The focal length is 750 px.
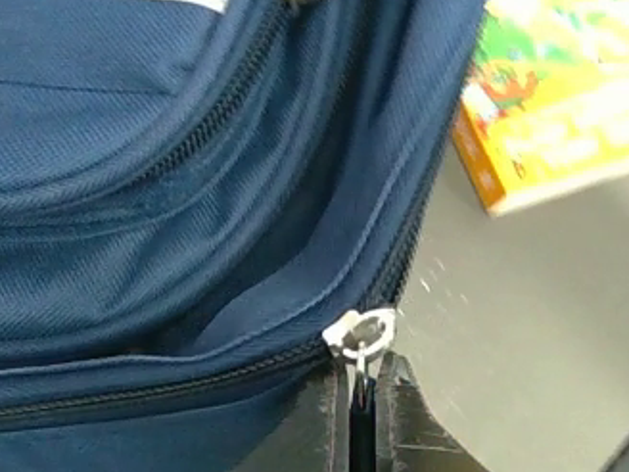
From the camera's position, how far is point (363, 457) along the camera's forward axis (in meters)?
0.10

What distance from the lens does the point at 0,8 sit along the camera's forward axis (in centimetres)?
15.9

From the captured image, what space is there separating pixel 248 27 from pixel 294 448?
9.4cm

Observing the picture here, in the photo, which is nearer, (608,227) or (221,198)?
(221,198)

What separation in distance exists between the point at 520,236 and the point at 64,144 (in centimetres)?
25.1

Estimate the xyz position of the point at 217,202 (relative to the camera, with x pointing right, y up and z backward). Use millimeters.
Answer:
(-20, 7, -161)

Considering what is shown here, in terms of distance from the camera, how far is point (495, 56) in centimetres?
36.0

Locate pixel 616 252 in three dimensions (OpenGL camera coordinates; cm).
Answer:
(15.0, -0.8, -36.4)

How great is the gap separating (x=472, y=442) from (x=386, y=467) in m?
0.23

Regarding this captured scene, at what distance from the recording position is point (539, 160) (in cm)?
34.3

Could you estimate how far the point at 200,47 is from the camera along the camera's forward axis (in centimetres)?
15.7

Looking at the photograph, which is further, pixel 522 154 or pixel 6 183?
pixel 522 154

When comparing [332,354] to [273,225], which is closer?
[332,354]

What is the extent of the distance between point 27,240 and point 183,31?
53 millimetres

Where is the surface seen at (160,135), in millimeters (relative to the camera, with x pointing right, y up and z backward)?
(-30, 19, -150)

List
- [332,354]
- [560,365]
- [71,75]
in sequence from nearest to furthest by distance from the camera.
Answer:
[332,354] → [71,75] → [560,365]

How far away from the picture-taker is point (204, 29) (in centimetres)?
15.8

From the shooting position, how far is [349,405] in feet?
0.37

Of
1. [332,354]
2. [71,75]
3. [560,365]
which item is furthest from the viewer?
[560,365]

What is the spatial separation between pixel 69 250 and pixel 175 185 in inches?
0.98

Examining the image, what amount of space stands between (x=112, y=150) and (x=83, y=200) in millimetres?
11

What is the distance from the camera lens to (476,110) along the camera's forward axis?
1.134ft

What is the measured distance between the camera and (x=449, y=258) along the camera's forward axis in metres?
0.34
